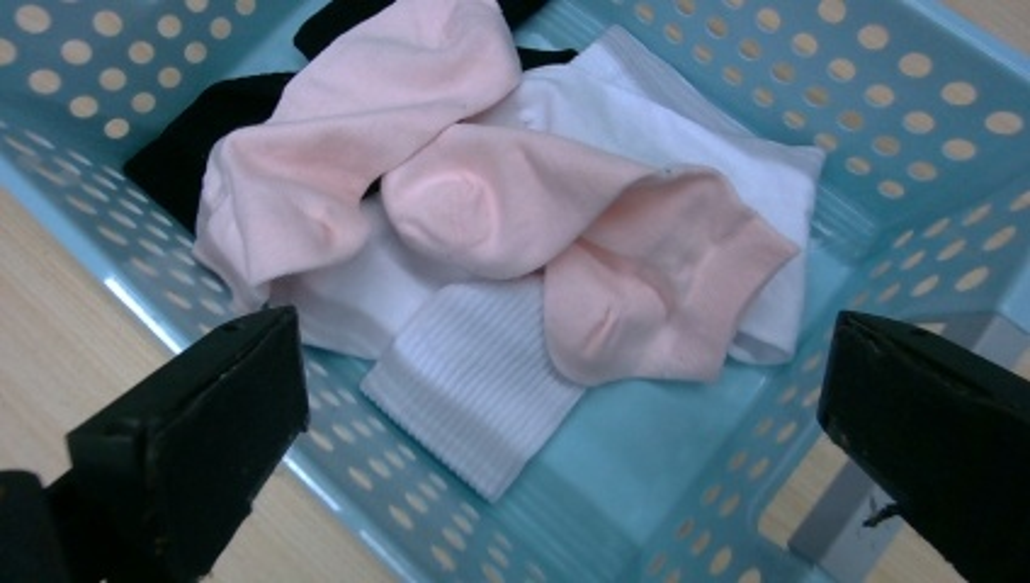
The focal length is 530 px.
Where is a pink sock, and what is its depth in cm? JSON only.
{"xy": [659, 275], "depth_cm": 19.0}
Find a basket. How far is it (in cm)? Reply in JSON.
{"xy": [870, 78], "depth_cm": 17.2}
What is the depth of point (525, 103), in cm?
20.1
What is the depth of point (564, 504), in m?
0.201
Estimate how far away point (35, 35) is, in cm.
17.6
